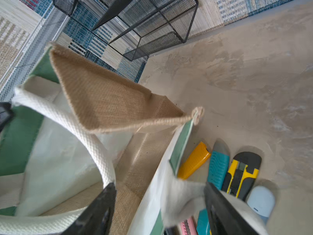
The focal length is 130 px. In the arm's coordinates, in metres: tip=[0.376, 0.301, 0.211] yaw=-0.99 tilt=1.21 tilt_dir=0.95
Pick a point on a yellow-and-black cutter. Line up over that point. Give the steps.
Yellow-and-black cutter: at (243, 172)
Going straight down, the gripper lands at: (244, 204)
Error right in the picture ≈ 0.015 m
Error up in the picture ≈ 0.041 m
Picture right, in the arm's axes = (cos(yaw), sin(yaw)) = (cos(-0.99), sin(-0.99)) = (0.549, -0.836)
Picture up, in the arm's axes = (-sin(yaw), cos(yaw)) = (0.836, 0.549)
Move = error right × picture right + error up × picture up = 0.015 × (0.549, -0.836) + 0.041 × (0.836, 0.549) = (0.043, 0.010) m
Target = tip + move = (0.376, 0.301) + (0.043, 0.010) = (0.419, 0.311) m
Length of the move = √(0.043² + 0.010²) = 0.044 m
Lined up before the move (within 0.02 m)? 0.044 ≥ 0.02, so no
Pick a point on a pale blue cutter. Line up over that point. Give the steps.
Pale blue cutter: at (261, 201)
Going straight down, the gripper lands at: (244, 204)
Error right in the picture ≈ 0.027 m
Error up in the picture ≈ 0.003 m
Picture right, in the arm's axes = (cos(yaw), sin(yaw)) = (cos(-0.99), sin(-0.99)) = (0.549, -0.836)
Picture up, in the arm's axes = (-sin(yaw), cos(yaw)) = (0.836, 0.549)
Move = error right × picture right + error up × picture up = 0.027 × (0.549, -0.836) + 0.003 × (0.836, 0.549) = (0.017, -0.021) m
Target = tip + move = (0.376, 0.301) + (0.017, -0.021) = (0.393, 0.280) m
Length of the move = √(0.017² + (-0.021)²) = 0.027 m
Lined up before the move (within 0.02 m)? 0.027 ≥ 0.02, so no
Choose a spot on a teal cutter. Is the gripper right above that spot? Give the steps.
Teal cutter: at (218, 169)
Going straight down, the gripper lands at: (244, 204)
Error right in the picture ≈ -0.025 m
Error up in the picture ≈ 0.053 m
Picture right, in the arm's axes = (cos(yaw), sin(yaw)) = (cos(-0.99), sin(-0.99)) = (0.549, -0.836)
Picture up, in the arm's axes = (-sin(yaw), cos(yaw)) = (0.836, 0.549)
Move = error right × picture right + error up × picture up = -0.025 × (0.549, -0.836) + 0.053 × (0.836, 0.549) = (0.031, 0.050) m
Target = tip + move = (0.376, 0.301) + (0.031, 0.050) = (0.407, 0.351) m
Length of the move = √(0.031² + 0.050²) = 0.059 m
Lined up (within 0.02 m)? 0.059 ≥ 0.02, so no
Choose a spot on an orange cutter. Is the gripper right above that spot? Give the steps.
Orange cutter: at (193, 161)
Going straight down, the gripper lands at: (244, 204)
Error right in the picture ≈ -0.075 m
Error up in the picture ≈ 0.078 m
Picture right, in the arm's axes = (cos(yaw), sin(yaw)) = (cos(-0.99), sin(-0.99)) = (0.549, -0.836)
Picture up, in the arm's axes = (-sin(yaw), cos(yaw)) = (0.836, 0.549)
Move = error right × picture right + error up × picture up = -0.075 × (0.549, -0.836) + 0.078 × (0.836, 0.549) = (0.024, 0.106) m
Target = tip + move = (0.376, 0.301) + (0.024, 0.106) = (0.400, 0.407) m
Length of the move = √(0.024² + 0.106²) = 0.109 m
Lined up (within 0.02 m)? 0.109 ≥ 0.02, so no
